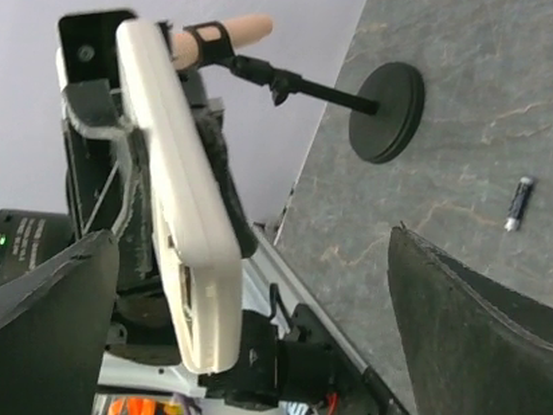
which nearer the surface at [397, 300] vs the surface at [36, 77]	the surface at [397, 300]
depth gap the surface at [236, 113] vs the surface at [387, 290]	23 cm
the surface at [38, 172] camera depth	75 cm
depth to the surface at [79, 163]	25 cm
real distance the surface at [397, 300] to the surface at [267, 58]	70 cm
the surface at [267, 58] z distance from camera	80 cm
